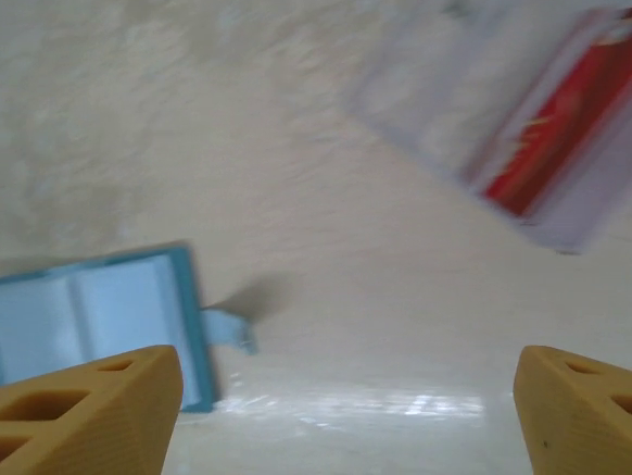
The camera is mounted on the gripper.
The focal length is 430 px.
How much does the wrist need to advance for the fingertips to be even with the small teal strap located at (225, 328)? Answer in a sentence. Along the gripper's pointing direction, the small teal strap located at (225, 328) lies ahead of the fingertips by 13.2 cm.
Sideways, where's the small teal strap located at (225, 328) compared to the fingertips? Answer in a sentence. To line the gripper up with the small teal strap located at (225, 328), it needs to move 7.6 cm left.
